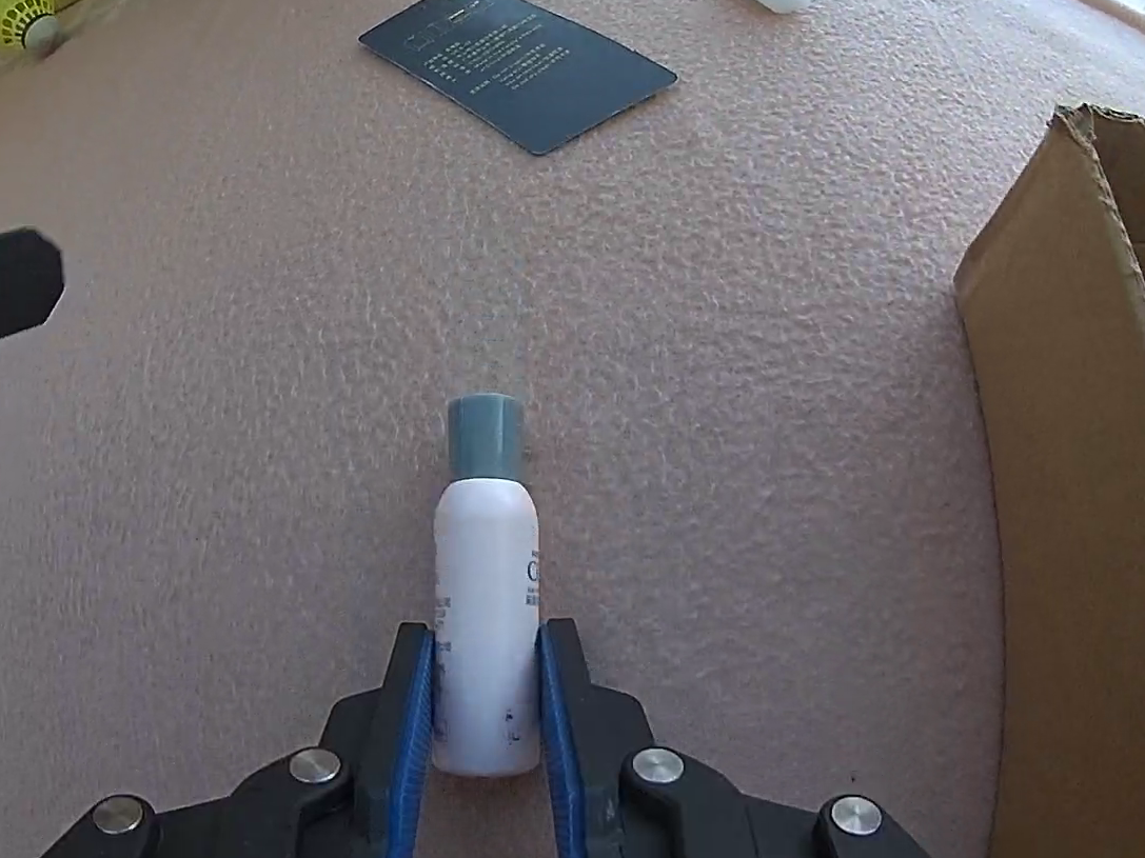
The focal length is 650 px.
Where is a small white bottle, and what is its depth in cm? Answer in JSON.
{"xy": [487, 586], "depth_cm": 11.2}
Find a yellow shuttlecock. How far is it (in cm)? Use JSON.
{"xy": [16, 13], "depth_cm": 23.6}
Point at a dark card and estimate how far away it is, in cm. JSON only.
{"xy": [518, 64], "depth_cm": 16.6}
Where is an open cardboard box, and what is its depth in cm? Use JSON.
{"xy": [1040, 418], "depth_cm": 8.9}
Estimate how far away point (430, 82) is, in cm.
17.1
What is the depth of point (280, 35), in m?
0.20
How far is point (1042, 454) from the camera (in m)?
0.09
